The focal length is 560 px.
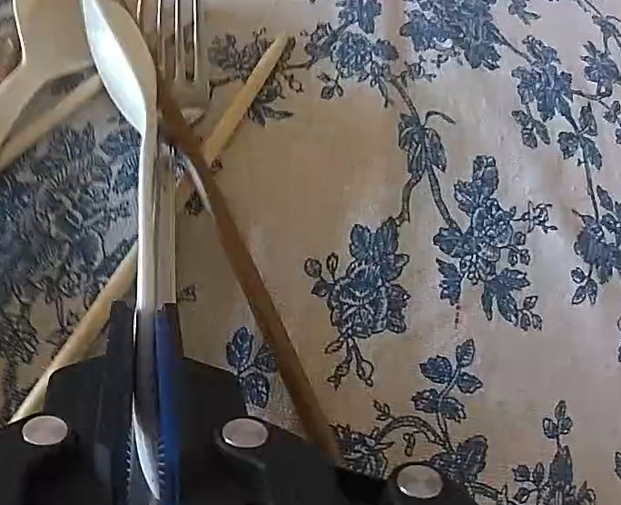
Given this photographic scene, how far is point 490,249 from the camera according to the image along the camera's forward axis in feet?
0.557

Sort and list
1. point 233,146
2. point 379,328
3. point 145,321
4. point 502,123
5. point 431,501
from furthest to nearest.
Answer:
1. point 502,123
2. point 233,146
3. point 379,328
4. point 145,321
5. point 431,501

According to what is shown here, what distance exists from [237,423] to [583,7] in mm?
280

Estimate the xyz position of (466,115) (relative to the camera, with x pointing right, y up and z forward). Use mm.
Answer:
(59, 47, 196)

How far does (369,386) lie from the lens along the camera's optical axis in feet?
0.468

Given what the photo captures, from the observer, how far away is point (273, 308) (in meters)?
0.148

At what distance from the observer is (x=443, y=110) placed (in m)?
0.195

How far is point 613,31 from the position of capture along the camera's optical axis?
250 millimetres

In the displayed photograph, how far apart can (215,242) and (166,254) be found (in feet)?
0.059

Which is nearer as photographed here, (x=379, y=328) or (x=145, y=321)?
(x=145, y=321)

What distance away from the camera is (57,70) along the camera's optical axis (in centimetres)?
16.2

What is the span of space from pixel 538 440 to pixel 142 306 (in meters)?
0.114

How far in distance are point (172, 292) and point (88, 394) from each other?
5.0 centimetres

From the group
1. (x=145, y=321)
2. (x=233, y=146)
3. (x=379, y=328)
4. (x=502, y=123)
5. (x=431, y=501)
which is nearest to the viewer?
(x=431, y=501)

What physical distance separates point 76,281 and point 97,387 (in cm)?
5.9

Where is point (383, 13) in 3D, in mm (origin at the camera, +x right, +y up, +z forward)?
(35, 96, 216)

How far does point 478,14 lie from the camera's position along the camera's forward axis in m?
0.231

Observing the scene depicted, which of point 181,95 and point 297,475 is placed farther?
point 181,95

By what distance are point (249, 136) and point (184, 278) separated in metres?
0.054

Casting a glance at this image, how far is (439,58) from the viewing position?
0.209 m

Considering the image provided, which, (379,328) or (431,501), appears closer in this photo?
(431,501)

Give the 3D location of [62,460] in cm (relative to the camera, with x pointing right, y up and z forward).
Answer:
(-3.4, -3.2, 7.3)

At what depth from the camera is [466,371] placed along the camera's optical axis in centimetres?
14.9
